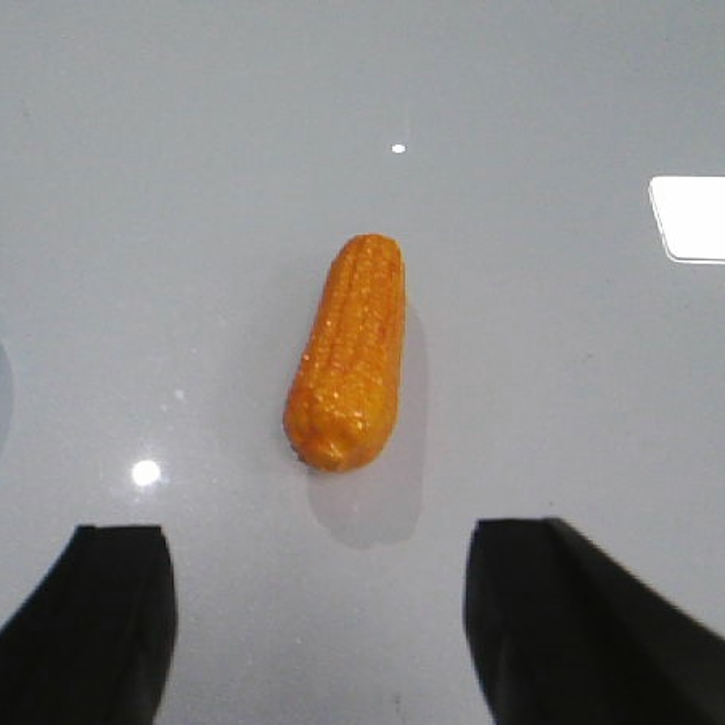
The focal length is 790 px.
(1) Is the stubby orange-yellow corn cob at x=343, y=401's width under 3 inches?
Options: No | Yes
Solution: Yes
(2) Tell me the distance from the camera to the stubby orange-yellow corn cob at x=343, y=401.
Options: 6.1 inches | 1.4 inches | 12.6 inches | 3.0 inches
Solution: 12.6 inches
